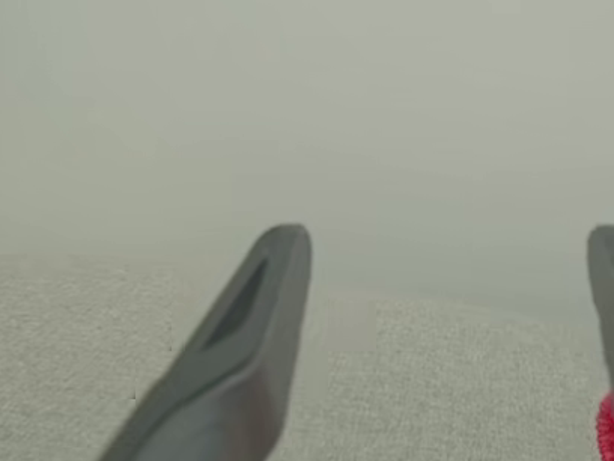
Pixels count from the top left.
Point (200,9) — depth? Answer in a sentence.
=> I'd say 28.3 inches.
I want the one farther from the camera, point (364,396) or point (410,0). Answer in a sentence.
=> Point (410,0) is more distant.
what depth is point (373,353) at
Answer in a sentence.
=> It's about 15.1 inches away.
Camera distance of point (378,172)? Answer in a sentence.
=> I'd say 28.7 inches.
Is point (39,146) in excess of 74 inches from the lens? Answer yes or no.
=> No.
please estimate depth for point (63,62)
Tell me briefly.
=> About 31.1 inches.
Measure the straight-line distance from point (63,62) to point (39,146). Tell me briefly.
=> Straight line: 4.0 inches.
